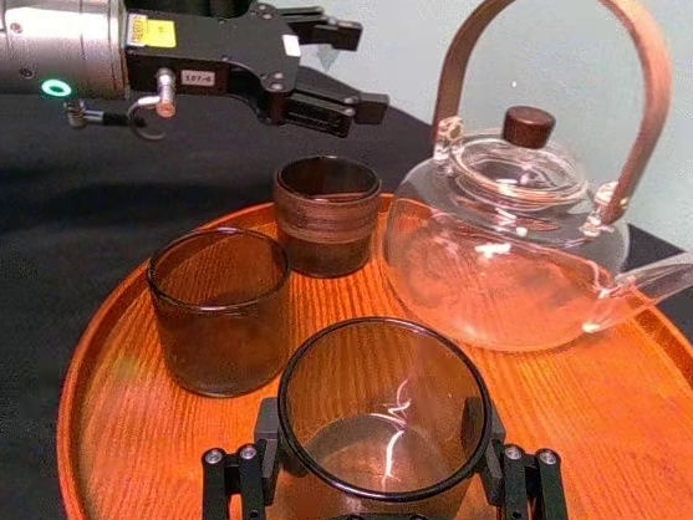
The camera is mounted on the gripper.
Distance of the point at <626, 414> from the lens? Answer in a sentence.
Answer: The z-distance from the camera to the point at <626, 414> is 24.8 cm.
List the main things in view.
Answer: A glass teapot, three dark cups, a round wooden tray, a dark cloth and robot grippers are in view.
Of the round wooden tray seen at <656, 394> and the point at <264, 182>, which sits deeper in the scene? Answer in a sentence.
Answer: Ranking the round wooden tray seen at <656, 394> and the point at <264, 182> by depth, the farther comes out as the point at <264, 182>.
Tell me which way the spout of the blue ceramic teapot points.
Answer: The teapot is clear glass rather than blue ceramic, and its spout points to the right.
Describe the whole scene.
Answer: A round orange-brown wooden tray sits on a dark cloth, holding a clear glass teapot and dark cups. A gripper at the bottom edge is around one of the cups, while another robot arm with a black gripper reaches in from the upper left. A pale wall is behind them.
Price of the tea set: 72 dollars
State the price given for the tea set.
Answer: 72 dollars
